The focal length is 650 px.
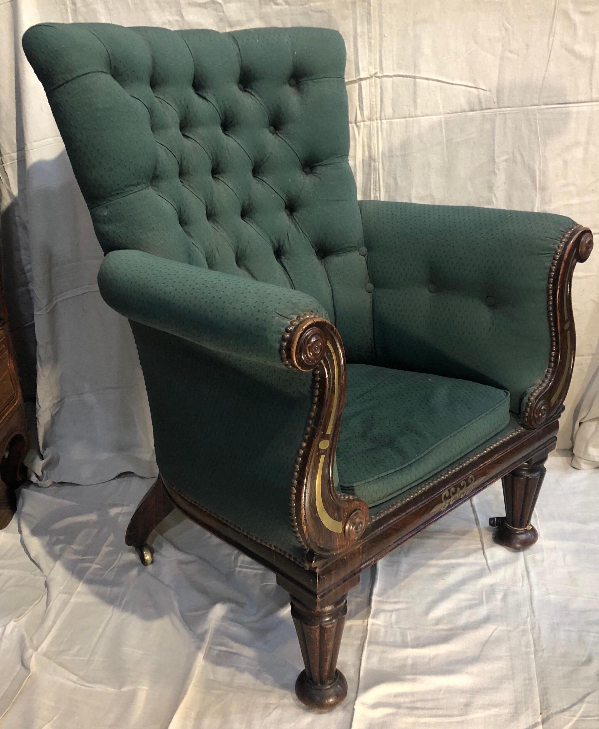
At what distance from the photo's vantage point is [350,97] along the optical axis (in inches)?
60.5

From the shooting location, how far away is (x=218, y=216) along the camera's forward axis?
1.24 meters

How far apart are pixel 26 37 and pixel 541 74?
3.59 ft

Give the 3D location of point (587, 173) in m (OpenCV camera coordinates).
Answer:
(0.69, -0.46, 1.55)

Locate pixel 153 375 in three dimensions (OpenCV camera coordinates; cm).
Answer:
(-24, 2, 108)

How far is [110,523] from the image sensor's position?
1.57 meters

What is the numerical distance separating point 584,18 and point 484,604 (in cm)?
127

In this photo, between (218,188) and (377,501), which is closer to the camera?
(377,501)

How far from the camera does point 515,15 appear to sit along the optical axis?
1.44 m

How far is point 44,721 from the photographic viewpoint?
1.06 m

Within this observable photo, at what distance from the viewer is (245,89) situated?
1277mm

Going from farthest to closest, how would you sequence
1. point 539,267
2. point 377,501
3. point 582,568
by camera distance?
point 582,568
point 539,267
point 377,501

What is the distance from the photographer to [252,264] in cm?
128

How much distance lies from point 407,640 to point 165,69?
111cm

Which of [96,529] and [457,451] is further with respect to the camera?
[96,529]

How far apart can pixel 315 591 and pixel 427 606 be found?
0.44m

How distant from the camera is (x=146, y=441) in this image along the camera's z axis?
178 cm

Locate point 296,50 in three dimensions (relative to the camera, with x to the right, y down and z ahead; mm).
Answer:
(-6, -621, 1279)

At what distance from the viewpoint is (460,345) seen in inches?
48.4

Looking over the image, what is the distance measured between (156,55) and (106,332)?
782 mm

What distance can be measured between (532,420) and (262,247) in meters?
0.61

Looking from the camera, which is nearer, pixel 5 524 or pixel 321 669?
pixel 321 669

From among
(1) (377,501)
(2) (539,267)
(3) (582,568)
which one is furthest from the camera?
(3) (582,568)
